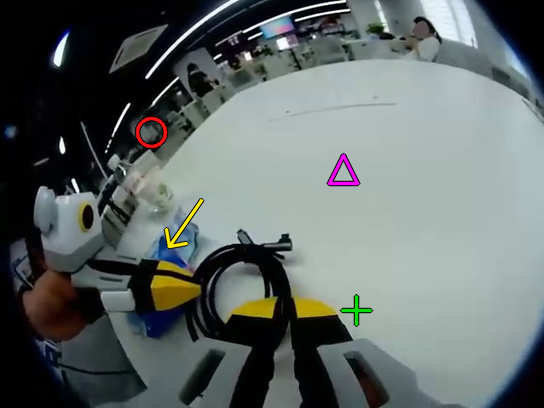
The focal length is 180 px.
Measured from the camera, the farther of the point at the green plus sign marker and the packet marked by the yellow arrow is the packet marked by the yellow arrow.
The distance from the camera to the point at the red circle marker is 358.9 cm.
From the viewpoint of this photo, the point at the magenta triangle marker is 20.2 cm away.
